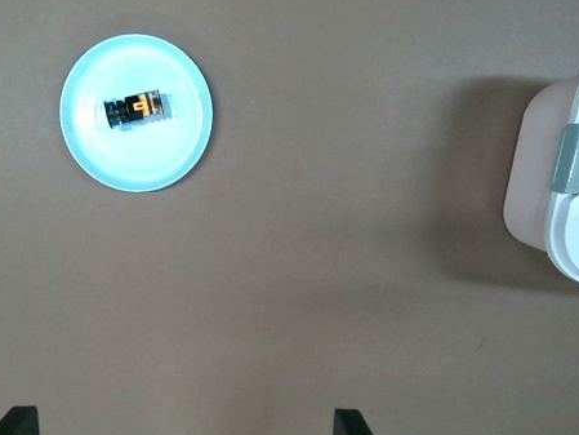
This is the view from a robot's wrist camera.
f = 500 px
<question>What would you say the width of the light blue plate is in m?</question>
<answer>0.184 meters.</answer>
